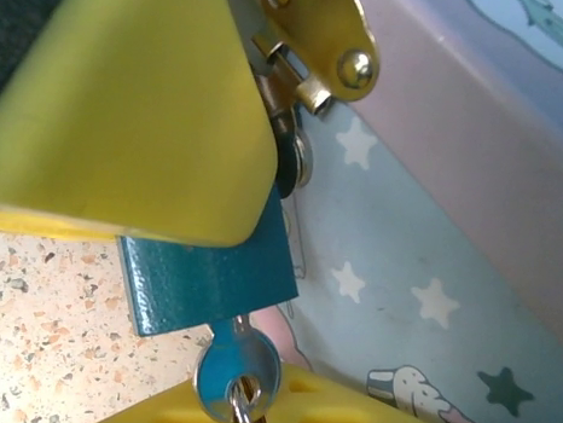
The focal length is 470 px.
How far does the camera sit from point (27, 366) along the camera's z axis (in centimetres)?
13.2

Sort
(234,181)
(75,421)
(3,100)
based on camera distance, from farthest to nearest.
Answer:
(75,421), (234,181), (3,100)

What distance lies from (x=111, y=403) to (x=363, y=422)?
0.090 m

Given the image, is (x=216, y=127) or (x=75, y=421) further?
(x=75, y=421)

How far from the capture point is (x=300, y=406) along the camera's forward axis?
0.238ft

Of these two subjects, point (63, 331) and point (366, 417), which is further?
point (63, 331)

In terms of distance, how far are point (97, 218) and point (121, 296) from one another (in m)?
0.110

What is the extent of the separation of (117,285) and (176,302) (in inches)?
3.63

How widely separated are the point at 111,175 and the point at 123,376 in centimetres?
11.1

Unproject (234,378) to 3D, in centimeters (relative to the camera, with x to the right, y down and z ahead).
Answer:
(-0.7, 2.4, 6.8)

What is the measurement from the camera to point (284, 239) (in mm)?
71

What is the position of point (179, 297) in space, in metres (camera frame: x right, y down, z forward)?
(-0.014, 0.011, 0.062)

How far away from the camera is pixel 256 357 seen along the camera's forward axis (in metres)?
0.070

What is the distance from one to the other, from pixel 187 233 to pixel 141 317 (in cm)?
1.6

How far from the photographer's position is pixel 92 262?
147 mm

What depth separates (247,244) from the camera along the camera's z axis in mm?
66

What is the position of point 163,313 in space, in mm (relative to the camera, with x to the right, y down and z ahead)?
(-16, 13, 61)

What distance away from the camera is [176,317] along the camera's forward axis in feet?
0.202

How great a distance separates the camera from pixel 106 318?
14.1cm

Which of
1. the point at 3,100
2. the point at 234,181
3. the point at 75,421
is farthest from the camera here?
the point at 75,421

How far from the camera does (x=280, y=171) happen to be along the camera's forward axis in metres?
0.071

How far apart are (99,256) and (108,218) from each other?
113 millimetres

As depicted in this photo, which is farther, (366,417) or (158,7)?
(366,417)
